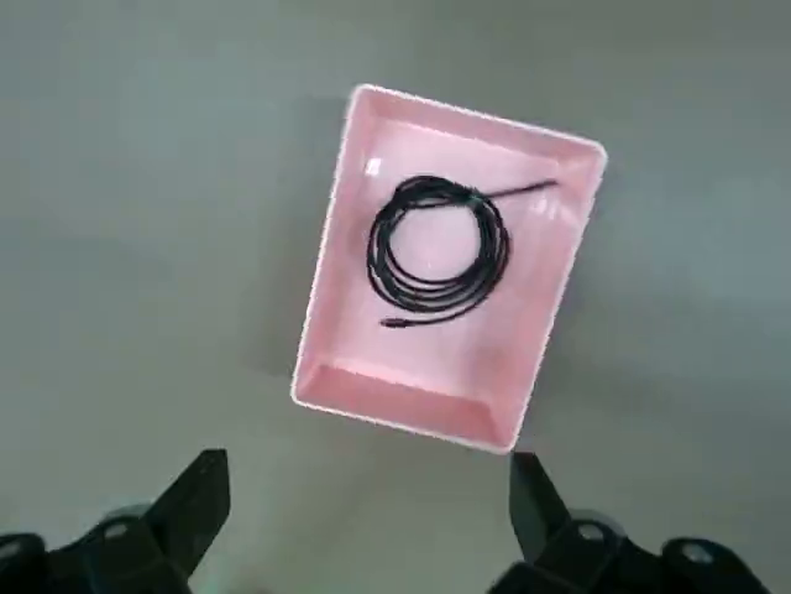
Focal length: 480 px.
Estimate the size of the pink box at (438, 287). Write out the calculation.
Real span ≈ 32.6 cm
Endpoints: (404, 428), (482, 114)
Apparent span = √((482 − 404)² + (428 − 114)²) = 324 px
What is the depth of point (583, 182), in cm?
46.5
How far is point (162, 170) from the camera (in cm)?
56.0
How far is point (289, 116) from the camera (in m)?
0.544
